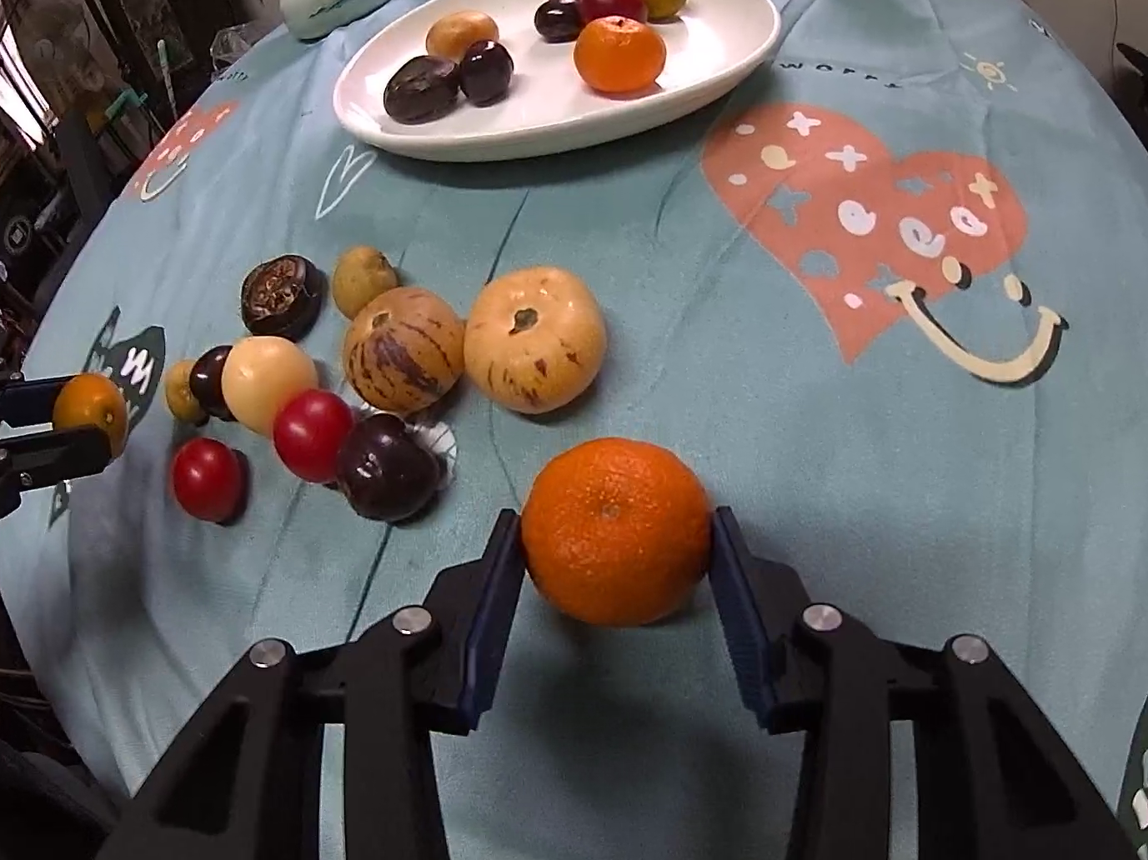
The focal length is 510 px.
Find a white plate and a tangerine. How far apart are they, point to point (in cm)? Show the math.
White plate: pixel (725, 30), depth ≈ 24.0 cm
Tangerine: pixel (614, 527), depth ≈ 10.4 cm
Difference in the image plane ≈ 24.7 cm
Depth difference = 24.0 - 10.4 = 13.6 cm
Total distance = √(difference in the image plane² + depth difference²) = √(24.7² + 13.6²) = 28.2 cm
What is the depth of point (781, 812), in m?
0.098
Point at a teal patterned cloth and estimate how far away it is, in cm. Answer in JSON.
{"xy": [1017, 531], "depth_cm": 12.1}
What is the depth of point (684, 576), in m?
0.104
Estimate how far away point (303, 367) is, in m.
0.160
